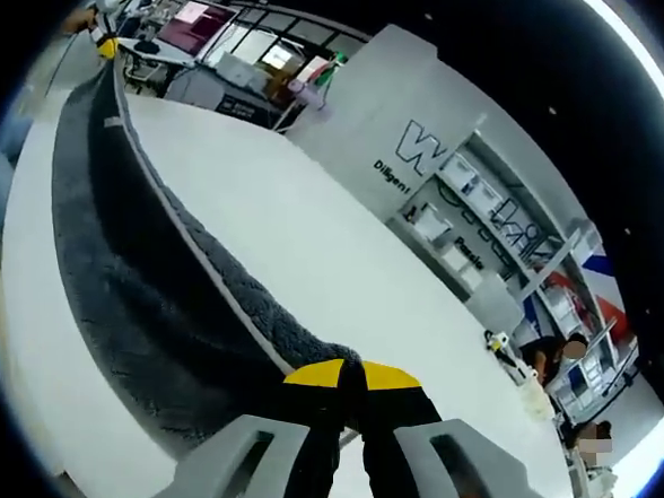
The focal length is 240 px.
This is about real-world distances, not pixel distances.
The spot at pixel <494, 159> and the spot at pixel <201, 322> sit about 252 centimetres from each other.
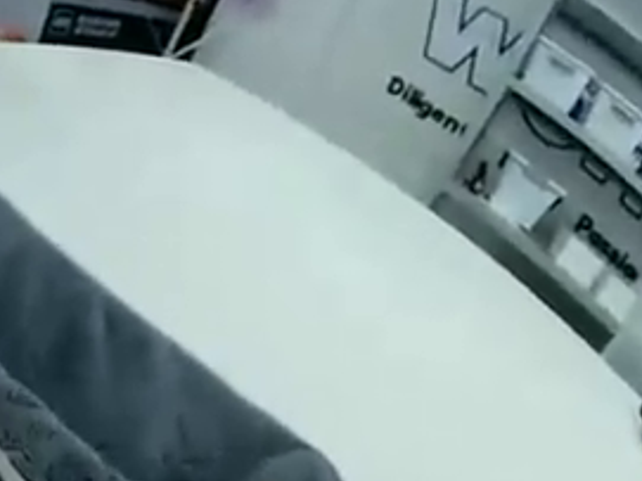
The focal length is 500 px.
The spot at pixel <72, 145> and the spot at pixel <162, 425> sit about 38 centimetres from each other.
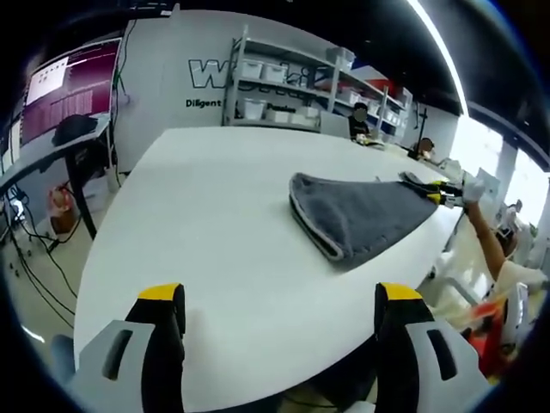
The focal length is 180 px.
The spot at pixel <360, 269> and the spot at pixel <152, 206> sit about 30 centimetres from each other.
